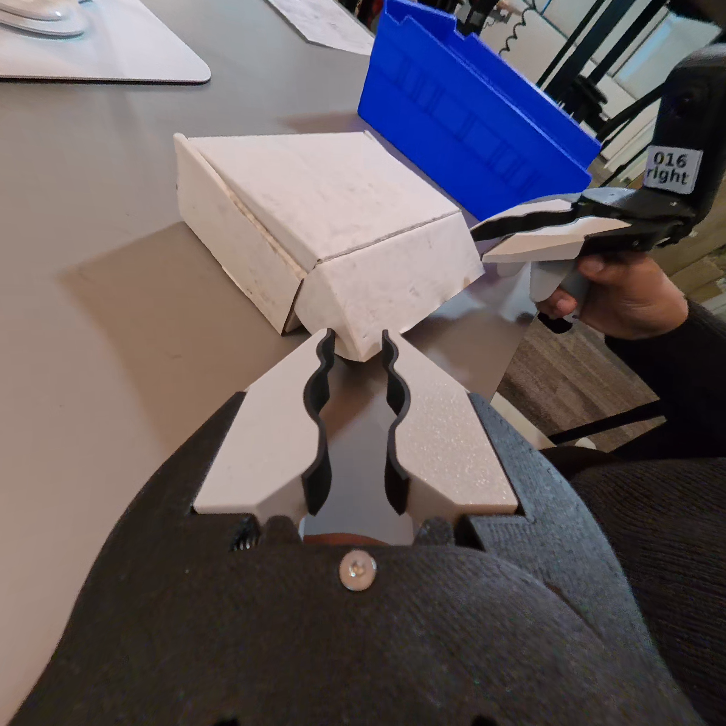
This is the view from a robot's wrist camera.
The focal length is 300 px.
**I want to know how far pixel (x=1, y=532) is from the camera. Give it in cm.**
Pixel (x=1, y=532) sits about 10.6 cm away.

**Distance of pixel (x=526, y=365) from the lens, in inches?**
I'd estimate 60.6 in.

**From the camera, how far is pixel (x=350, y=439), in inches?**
Depth: 6.9 in.

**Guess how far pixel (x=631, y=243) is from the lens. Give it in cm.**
The depth is 20.9 cm.

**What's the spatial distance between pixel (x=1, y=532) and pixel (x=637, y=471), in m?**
0.375 m or so.

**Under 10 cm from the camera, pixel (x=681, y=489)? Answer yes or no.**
no

